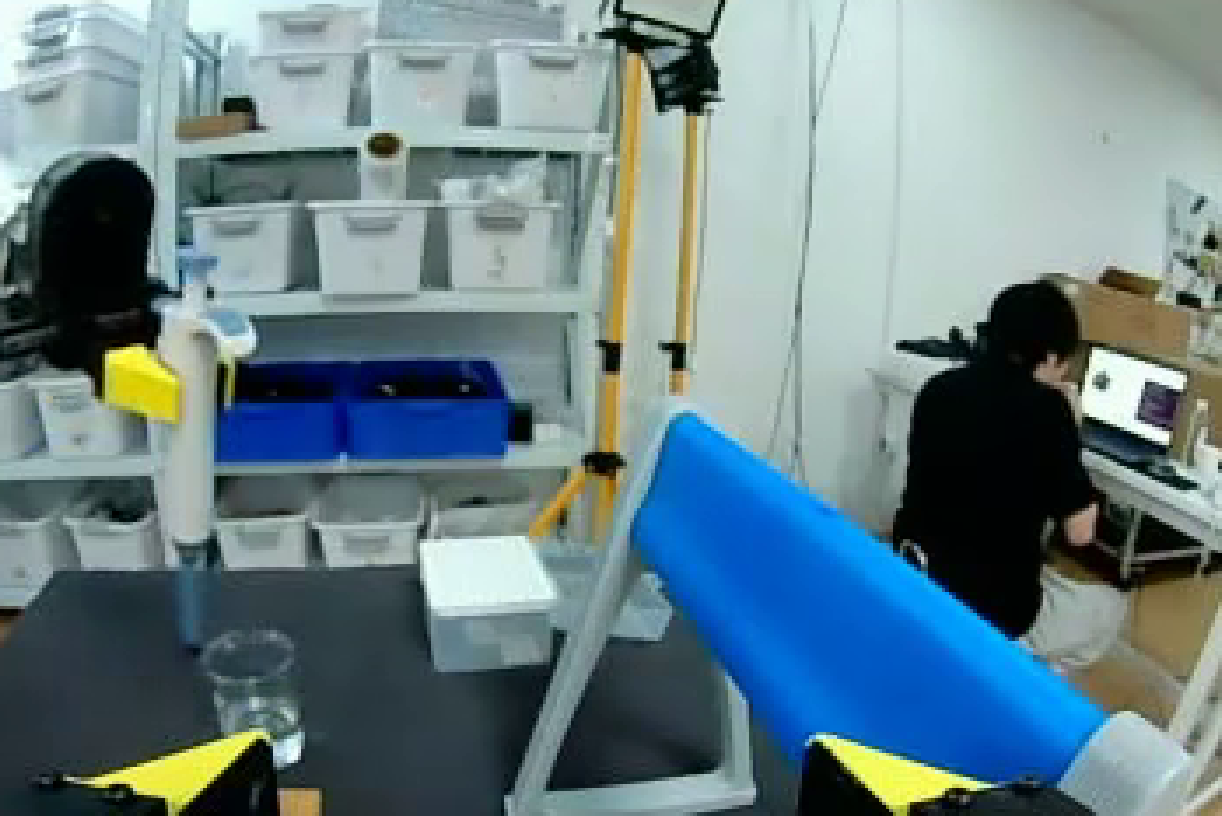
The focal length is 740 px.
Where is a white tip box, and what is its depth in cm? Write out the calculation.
Pixel: (484, 586)
Edges: (424, 607), (554, 600)
Apparent size = sqrt((554 - 424)^2 + (607 - 600)^2) = 130 px
Actual size ≈ 10.5 cm
Distance from the camera = focal length * actual size / apparent size = 740 * 10.5 / 130 = 59.8 cm
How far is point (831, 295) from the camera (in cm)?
253.4
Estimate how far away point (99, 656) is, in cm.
57.4
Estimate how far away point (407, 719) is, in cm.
53.9
